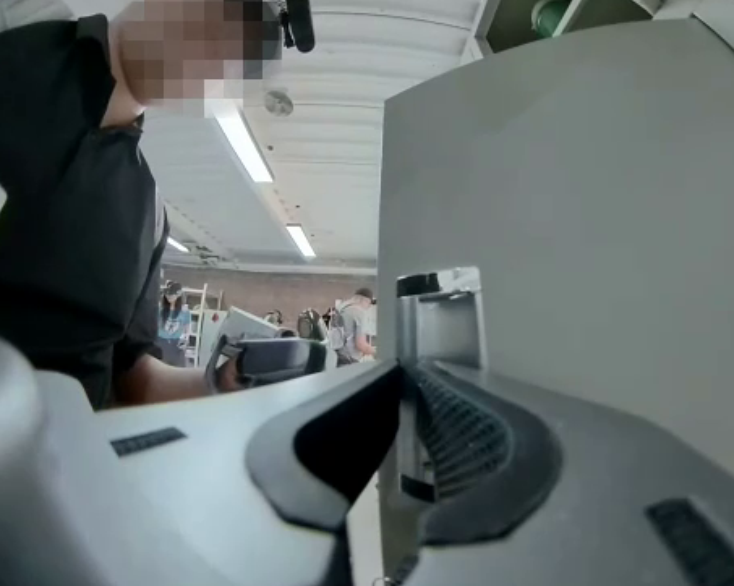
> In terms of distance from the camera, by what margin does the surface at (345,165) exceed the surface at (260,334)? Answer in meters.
Around 2.13 meters, I think.
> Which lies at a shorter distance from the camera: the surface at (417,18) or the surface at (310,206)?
The surface at (417,18) is in front.
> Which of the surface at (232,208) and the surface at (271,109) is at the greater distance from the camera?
That would be the surface at (232,208).
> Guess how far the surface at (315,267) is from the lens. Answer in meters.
I'd say 4.90 meters.
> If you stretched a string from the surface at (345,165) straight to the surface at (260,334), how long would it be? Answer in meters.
Just about 2.54 meters.
